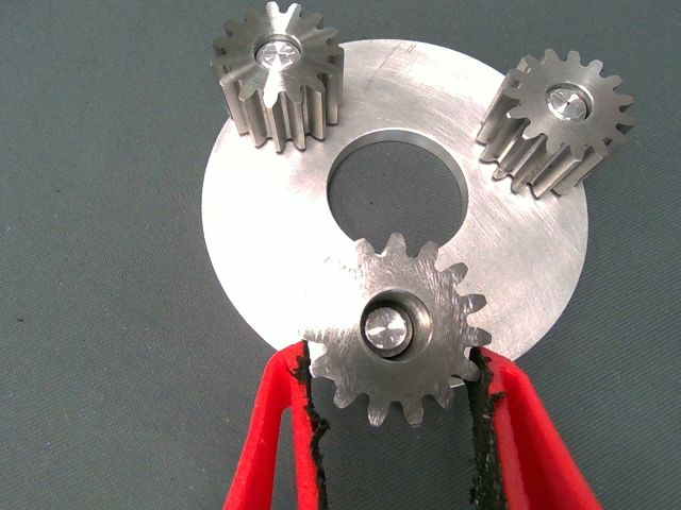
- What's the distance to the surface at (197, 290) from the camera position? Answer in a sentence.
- The surface at (197, 290) sits about 134 millimeters away.
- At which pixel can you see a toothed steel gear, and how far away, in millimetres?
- (396, 327), 96 millimeters
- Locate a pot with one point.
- I'd need a view that shows the pot, and this one doesn't.
